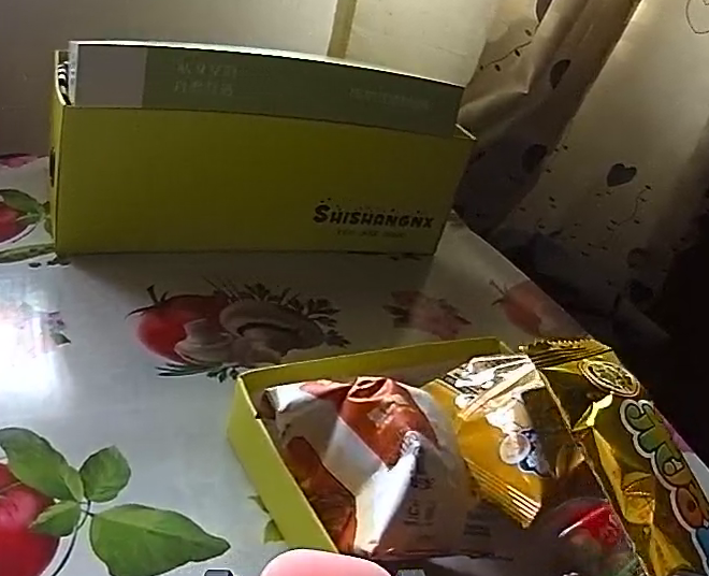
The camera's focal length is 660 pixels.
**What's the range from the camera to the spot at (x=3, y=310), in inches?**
Depth: 12.5 in.

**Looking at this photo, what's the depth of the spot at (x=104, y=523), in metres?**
It's 0.224 m away.

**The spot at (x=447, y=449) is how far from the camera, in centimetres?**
22.4 cm, roughly.

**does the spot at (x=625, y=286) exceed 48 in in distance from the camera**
no

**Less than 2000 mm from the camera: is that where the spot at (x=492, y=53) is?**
yes

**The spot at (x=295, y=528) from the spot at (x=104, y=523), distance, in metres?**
Close to 0.073 m.

